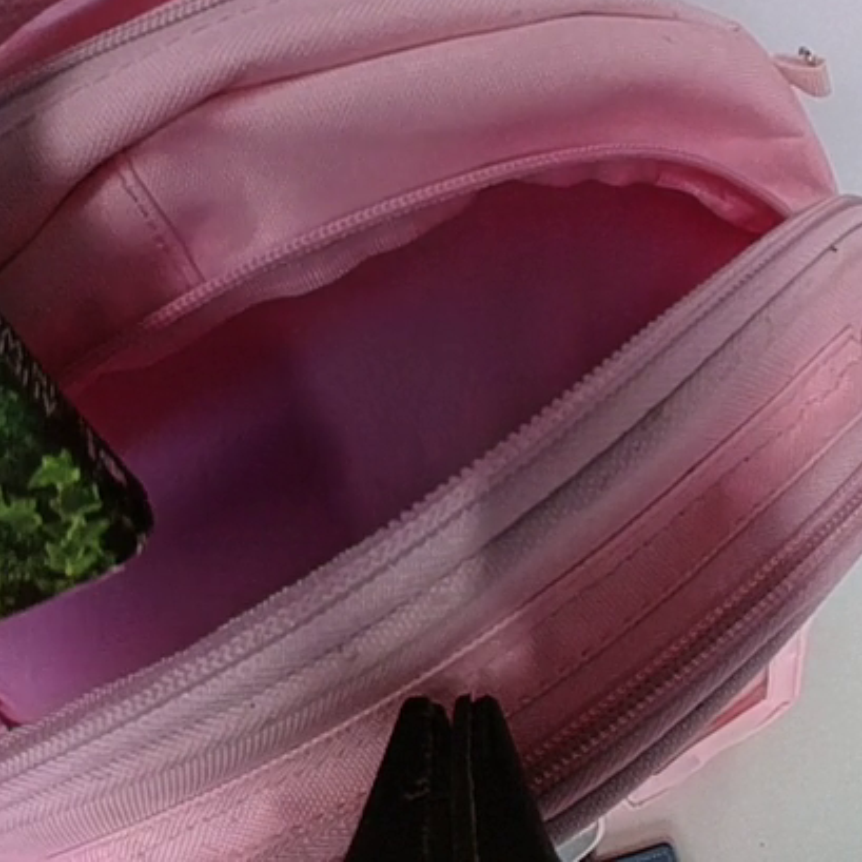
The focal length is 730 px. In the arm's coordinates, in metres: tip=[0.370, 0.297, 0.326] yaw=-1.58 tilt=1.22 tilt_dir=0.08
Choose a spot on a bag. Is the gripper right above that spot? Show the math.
Bag: pixel (538, 157)
Spot straight below the gripper: (622, 848)
Error right in the image ~ 0.020 m (measured in the arm's xy plane; from this camera angle, the point appears left of the landing spot)
Error up in the image ~ 0.081 m
Image right, in the arm's axes = (cos(yaw), sin(yaw)) = (cos(-1.58), sin(-1.58)) = (-0.009, -1.000)
Image up, in the arm's axes = (-sin(yaw), cos(yaw)) = (1.000, -0.009)
Move = error right * image right + error up * image up = 0.020 * (-0.009, -1.000) + 0.081 * (1.000, -0.009) = (0.081, -0.021) m
Target = tip + move = (0.370, 0.297) + (0.081, -0.021) = (0.451, 0.276) m
Length of the move = sqrt(0.081**2 + (-0.021)**2) = 0.084 m
Lined up (within 0.02 m)? 0.084 >= 0.02, so no
